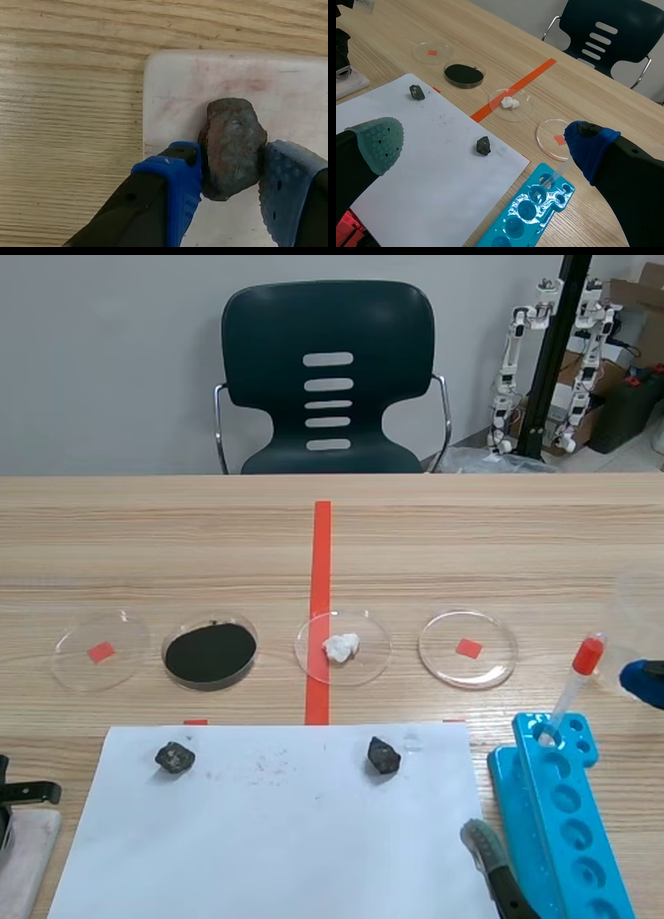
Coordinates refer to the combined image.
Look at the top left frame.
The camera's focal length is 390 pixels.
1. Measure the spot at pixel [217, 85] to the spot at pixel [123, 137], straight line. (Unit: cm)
approx. 3.9 cm
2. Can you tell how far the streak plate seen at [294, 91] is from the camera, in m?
approx. 0.108 m
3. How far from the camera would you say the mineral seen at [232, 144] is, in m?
approx. 0.122 m
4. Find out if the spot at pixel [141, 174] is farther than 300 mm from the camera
no
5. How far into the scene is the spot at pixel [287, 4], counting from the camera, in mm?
approx. 109 mm
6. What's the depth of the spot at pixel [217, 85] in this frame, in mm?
approx. 108 mm
